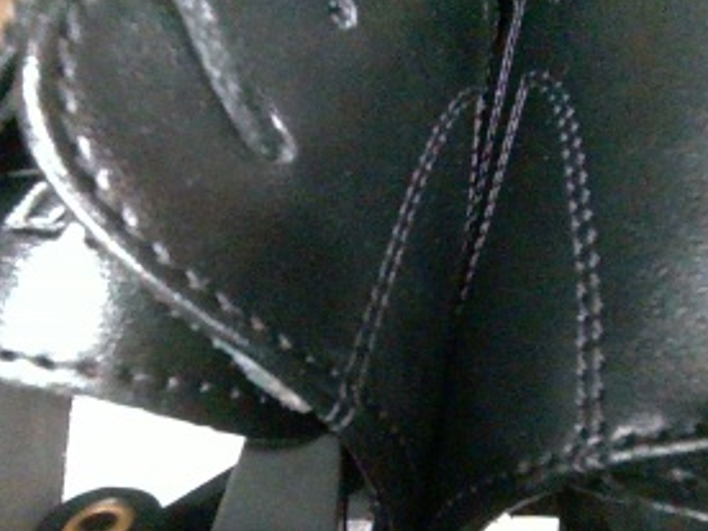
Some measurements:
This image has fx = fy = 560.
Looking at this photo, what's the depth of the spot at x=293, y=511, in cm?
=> 5.8 cm
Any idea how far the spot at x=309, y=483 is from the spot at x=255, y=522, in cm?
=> 0.8 cm
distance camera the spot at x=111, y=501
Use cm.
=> 6.1 cm
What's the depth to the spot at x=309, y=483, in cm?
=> 6.2 cm
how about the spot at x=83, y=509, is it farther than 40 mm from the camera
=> yes
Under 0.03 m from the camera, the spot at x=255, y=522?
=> no
